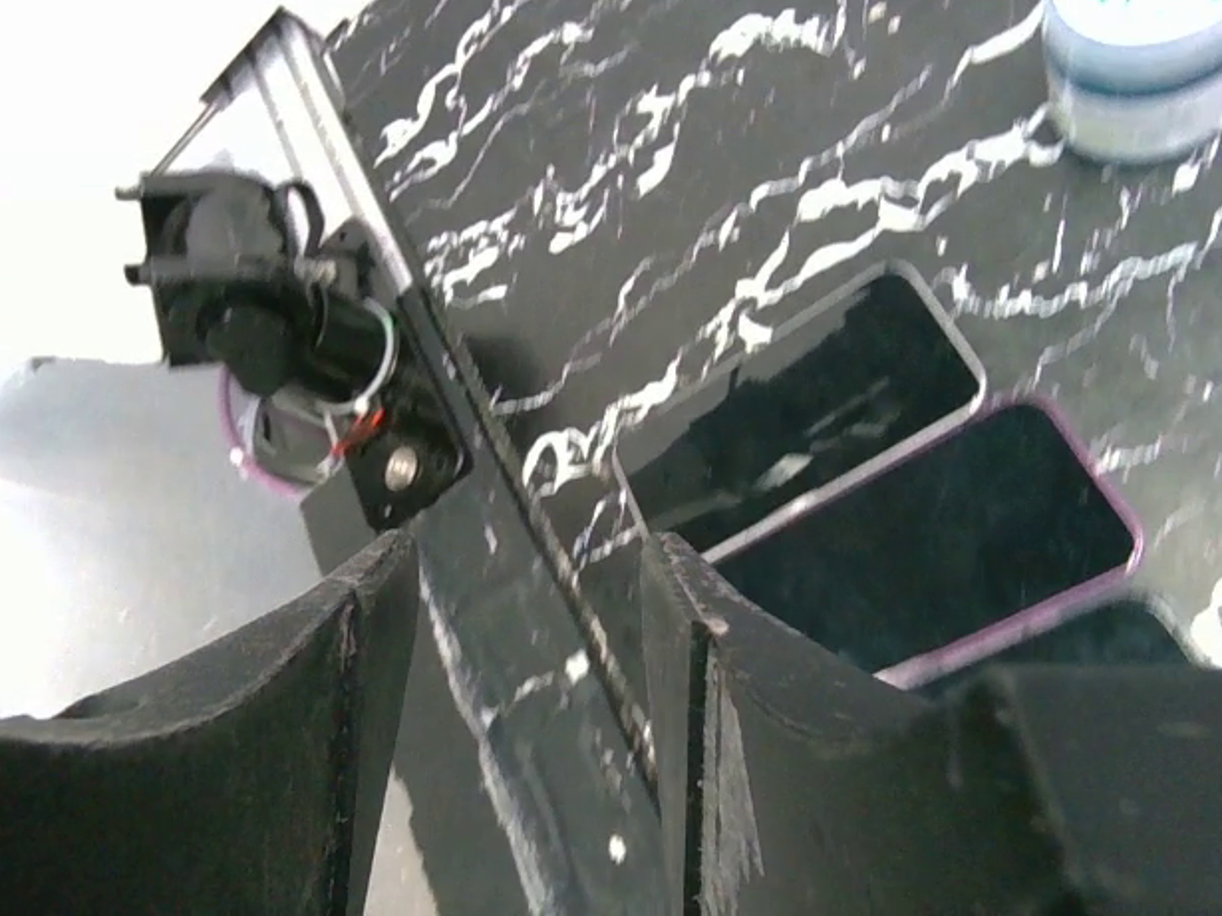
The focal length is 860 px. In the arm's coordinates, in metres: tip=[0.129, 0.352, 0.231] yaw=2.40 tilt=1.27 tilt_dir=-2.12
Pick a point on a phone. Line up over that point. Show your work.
Phone: pixel (857, 388)
Spot straight below the gripper: (849, 655)
Error right in the image: about 0.017 m
Error up in the image: about 0.101 m
Image right, in the arm's axes = (cos(yaw), sin(yaw)) = (cos(2.40), sin(2.40)) = (-0.737, 0.675)
Image up, in the arm's axes = (-sin(yaw), cos(yaw)) = (-0.675, -0.737)
Move = error right * image right + error up * image up = 0.017 * (-0.737, 0.675) + 0.101 * (-0.675, -0.737) = (-0.081, -0.063) m
New position = tip + move = (0.129, 0.352) + (-0.081, -0.063) = (0.048, 0.289) m
Distance to move = sqrt((-0.081)^2 + (-0.063)^2) = 0.103 m
Lined up already (within 0.02 m)? 0.103 >= 0.02, so no
